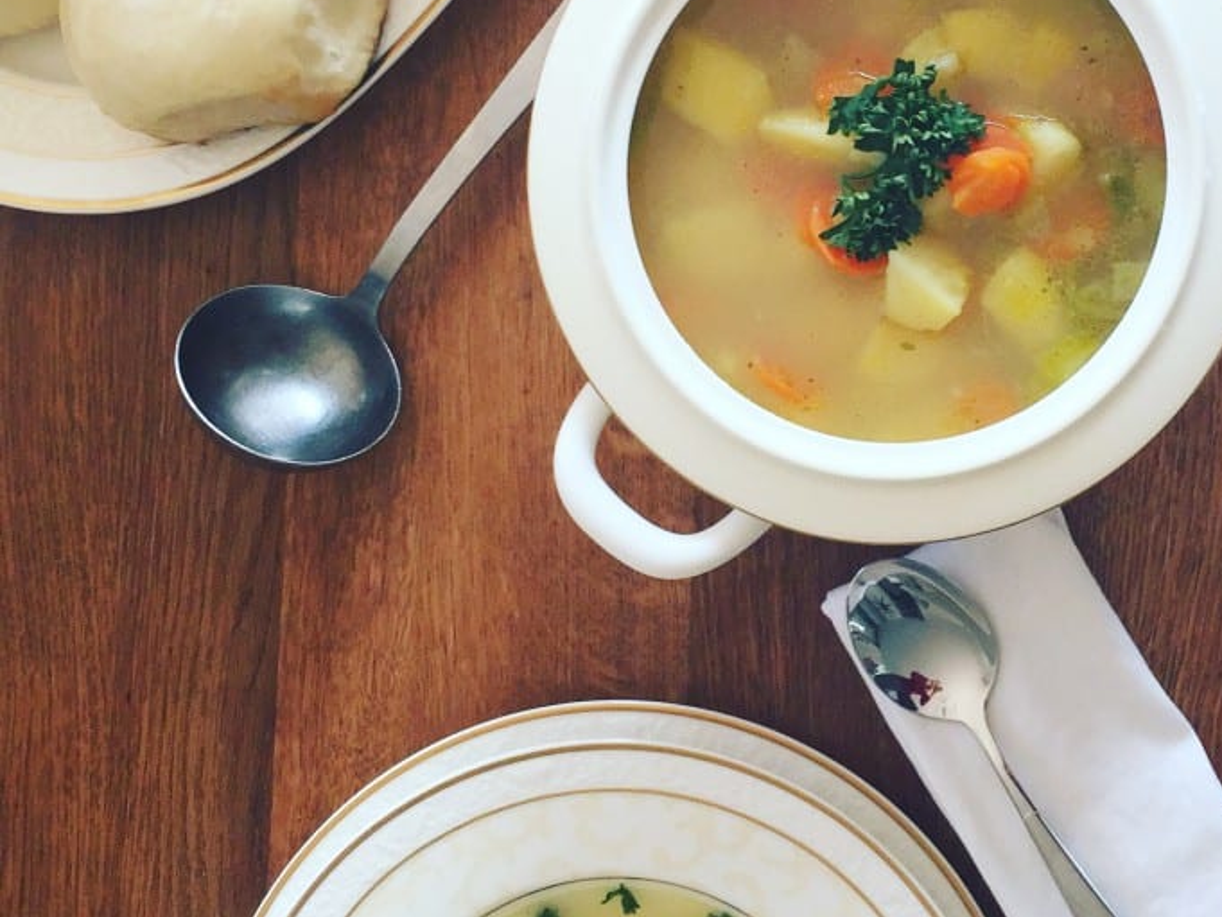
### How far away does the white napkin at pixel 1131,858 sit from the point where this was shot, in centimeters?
80.2 cm

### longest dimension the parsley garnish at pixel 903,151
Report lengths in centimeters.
6.1 cm

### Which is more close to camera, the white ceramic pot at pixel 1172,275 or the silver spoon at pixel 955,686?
the white ceramic pot

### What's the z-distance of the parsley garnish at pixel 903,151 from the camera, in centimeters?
69.2 cm

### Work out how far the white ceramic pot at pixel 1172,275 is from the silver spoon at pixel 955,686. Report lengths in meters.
0.188 m

